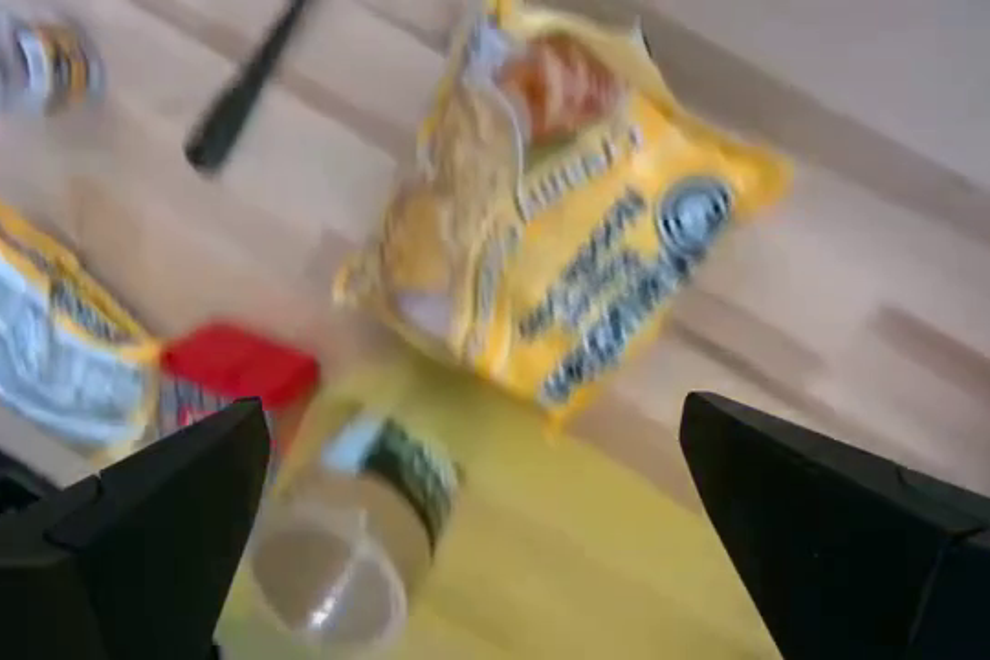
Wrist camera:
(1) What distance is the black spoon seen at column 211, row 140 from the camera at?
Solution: 10.4 inches
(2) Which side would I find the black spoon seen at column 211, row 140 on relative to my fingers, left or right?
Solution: left
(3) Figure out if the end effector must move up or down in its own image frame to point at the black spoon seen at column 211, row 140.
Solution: up
